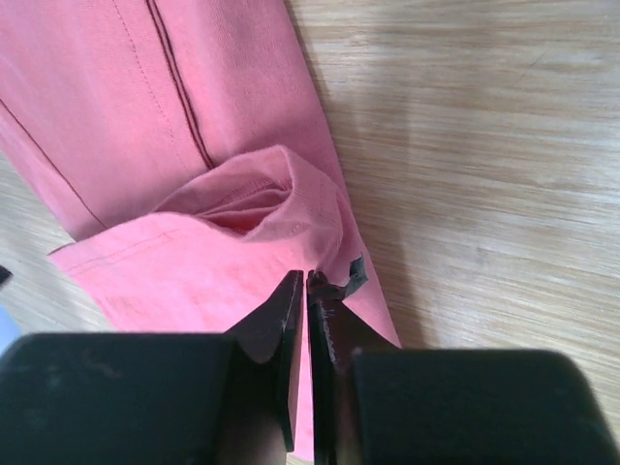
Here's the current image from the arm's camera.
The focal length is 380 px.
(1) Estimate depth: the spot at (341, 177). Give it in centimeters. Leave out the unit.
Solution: 15.1
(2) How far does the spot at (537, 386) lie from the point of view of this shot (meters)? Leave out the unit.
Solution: 0.032
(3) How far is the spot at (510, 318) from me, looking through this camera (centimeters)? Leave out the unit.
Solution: 15.1
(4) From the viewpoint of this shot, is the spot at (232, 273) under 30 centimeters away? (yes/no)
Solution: yes
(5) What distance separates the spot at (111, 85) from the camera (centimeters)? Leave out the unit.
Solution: 18.0
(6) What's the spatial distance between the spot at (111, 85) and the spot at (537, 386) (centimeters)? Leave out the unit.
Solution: 20.5
